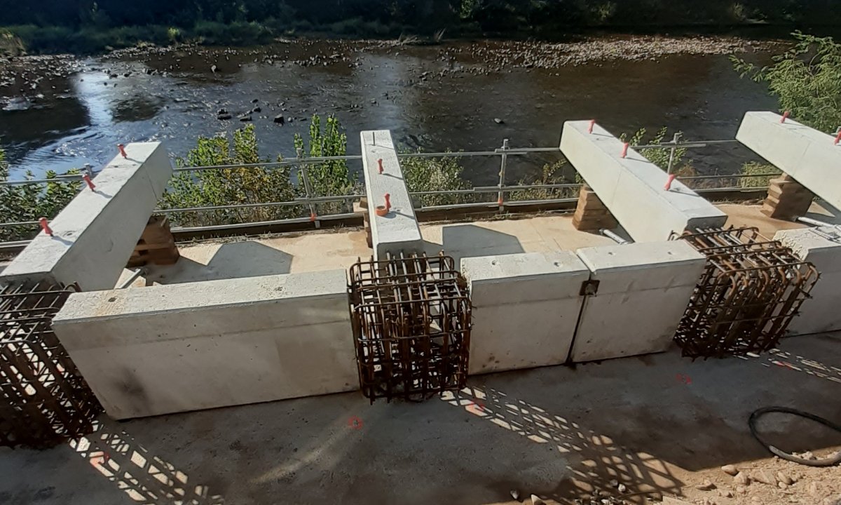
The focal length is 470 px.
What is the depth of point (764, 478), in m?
3.67
